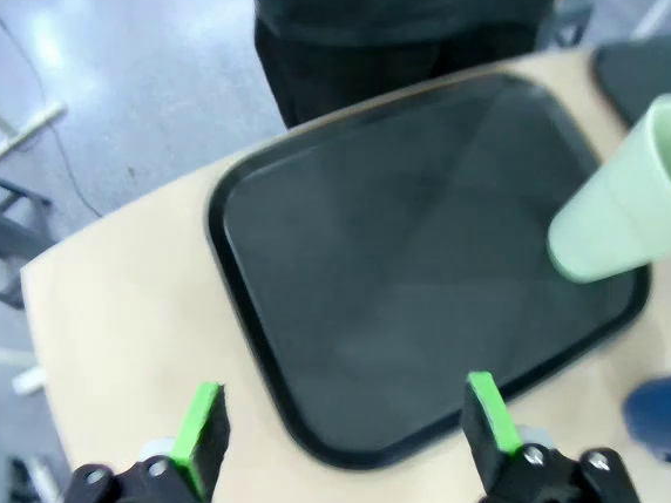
**Question:** Find the distance between point column 1, row 416 and the camera.
(A) 3.241 m (B) 0.671 m (C) 1.135 m (D) 1.918 m
**Answer:** (C) 1.135 m

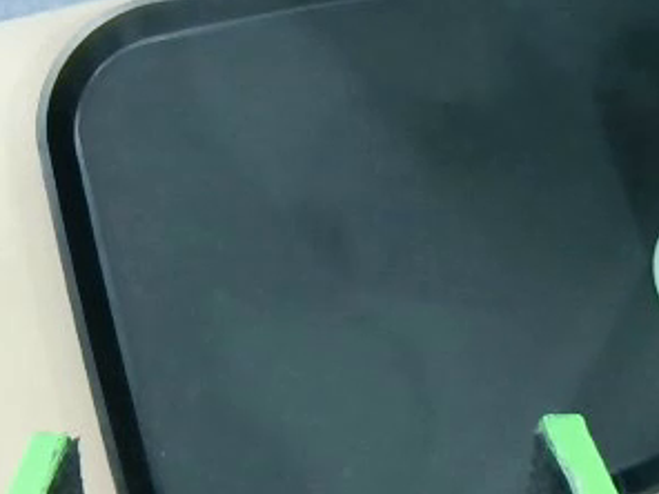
**Question:** Find the distance between point column 597, row 432 and the camera.
(A) 0.640 m (B) 0.177 m (C) 0.337 m (D) 0.093 m
**Answer:** (C) 0.337 m

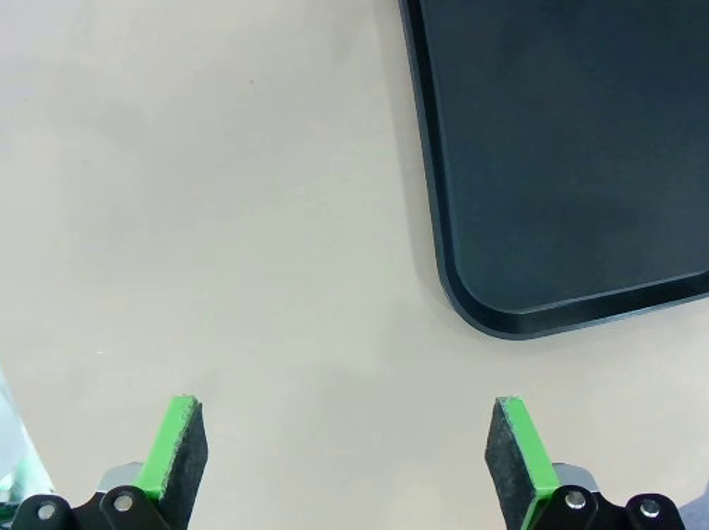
**Question:** Find the distance between point column 358, row 418 and the camera.
(A) 0.655 m (B) 0.176 m (C) 0.091 m (D) 0.340 m
**Answer:** (D) 0.340 m

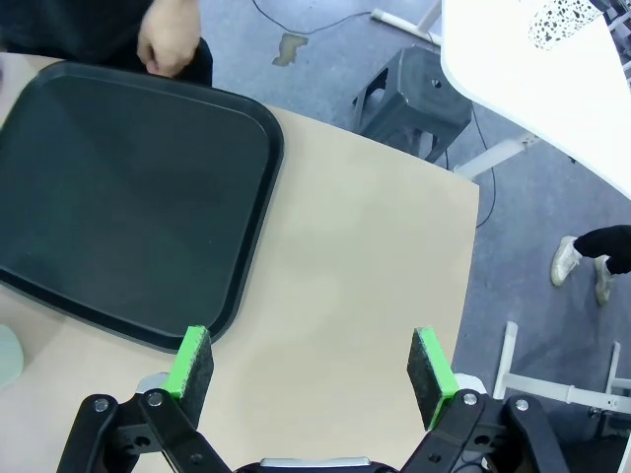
**Question:** Find the distance between point column 362, row 248 and the camera.
(A) 0.369 m (B) 0.544 m (C) 0.250 m
**Answer:** (A) 0.369 m

